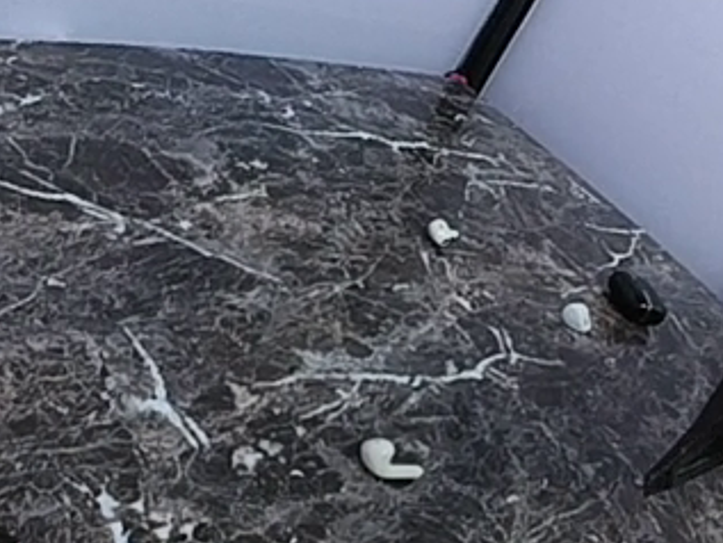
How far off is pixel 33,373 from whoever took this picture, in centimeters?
roughly 29.5 cm
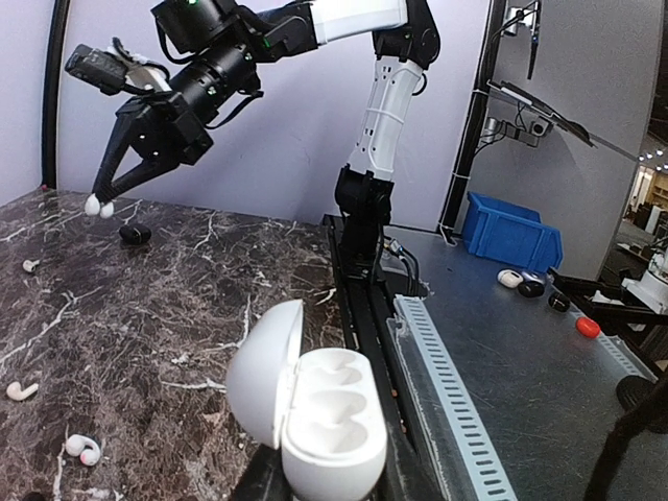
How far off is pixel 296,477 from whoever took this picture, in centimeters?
roughly 6.4 cm
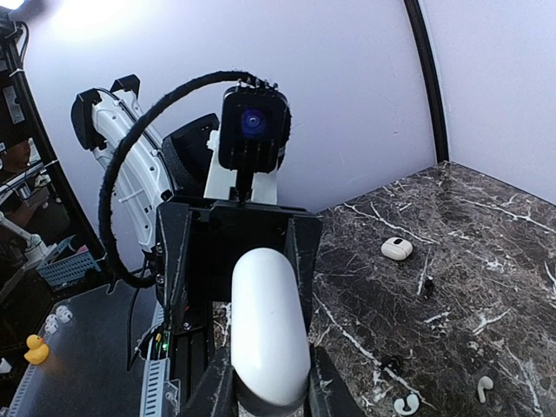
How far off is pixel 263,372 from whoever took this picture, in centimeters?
roughly 7.1 cm
